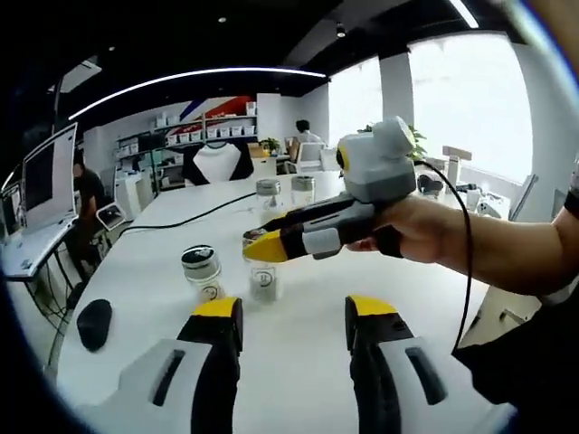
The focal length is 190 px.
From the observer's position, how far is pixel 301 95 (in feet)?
15.932

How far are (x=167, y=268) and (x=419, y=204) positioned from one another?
0.411 metres

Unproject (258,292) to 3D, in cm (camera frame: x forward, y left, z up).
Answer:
(21.4, 4.5, -9.3)

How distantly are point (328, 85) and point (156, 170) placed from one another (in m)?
4.594

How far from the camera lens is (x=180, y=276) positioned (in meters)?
0.286

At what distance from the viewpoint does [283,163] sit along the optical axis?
10.370 feet

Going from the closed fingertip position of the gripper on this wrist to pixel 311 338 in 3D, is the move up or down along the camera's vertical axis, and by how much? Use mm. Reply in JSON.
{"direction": "down", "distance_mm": 93}

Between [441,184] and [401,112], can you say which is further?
[401,112]

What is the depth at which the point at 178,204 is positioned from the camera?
693mm

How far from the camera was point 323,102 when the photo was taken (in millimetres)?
4081

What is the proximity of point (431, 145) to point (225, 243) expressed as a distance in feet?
8.903

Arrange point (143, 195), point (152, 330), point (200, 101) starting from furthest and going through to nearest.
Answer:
point (200, 101)
point (143, 195)
point (152, 330)

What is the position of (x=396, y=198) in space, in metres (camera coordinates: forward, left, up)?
(0.159, -0.094, 0.016)

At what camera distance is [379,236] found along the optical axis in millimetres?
200

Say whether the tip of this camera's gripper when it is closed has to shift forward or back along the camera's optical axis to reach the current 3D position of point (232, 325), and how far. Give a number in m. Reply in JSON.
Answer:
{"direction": "back", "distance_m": 0.047}

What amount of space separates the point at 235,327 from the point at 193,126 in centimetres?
548.3

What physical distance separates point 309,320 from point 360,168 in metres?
0.188

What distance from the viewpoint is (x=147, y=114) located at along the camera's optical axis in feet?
11.380

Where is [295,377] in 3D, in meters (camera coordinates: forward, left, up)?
(0.140, 0.000, -0.162)

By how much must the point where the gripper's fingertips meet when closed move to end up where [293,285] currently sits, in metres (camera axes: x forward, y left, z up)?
(0.158, 0.001, -0.057)

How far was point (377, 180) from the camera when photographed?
15.2cm

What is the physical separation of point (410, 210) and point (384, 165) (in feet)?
0.160

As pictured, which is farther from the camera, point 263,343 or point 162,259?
point 162,259

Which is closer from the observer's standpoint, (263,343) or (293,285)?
(263,343)

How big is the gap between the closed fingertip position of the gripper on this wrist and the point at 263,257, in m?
0.061

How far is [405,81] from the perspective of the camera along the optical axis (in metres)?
1.930

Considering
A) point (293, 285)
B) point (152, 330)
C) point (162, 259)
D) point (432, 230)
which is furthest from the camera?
point (162, 259)
